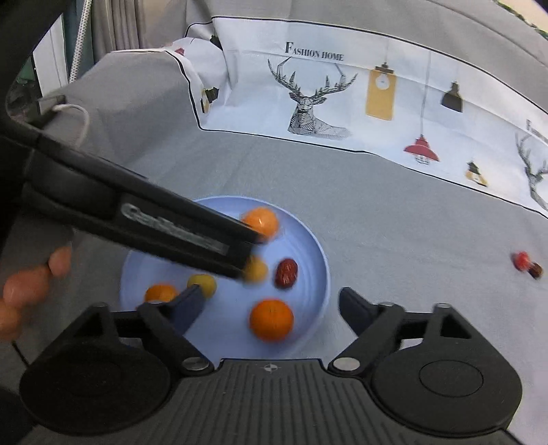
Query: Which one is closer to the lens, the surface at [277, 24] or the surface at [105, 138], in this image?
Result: surface at [105, 138]
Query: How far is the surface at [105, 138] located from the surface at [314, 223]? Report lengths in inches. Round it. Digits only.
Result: 11
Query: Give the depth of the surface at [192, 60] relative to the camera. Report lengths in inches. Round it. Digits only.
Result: 15
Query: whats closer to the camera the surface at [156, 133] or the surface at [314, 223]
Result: surface at [314, 223]
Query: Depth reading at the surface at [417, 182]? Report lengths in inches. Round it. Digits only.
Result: 15
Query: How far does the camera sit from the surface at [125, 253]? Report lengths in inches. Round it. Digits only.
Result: 10
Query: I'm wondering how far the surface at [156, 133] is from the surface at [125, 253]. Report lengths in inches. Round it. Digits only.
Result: 8
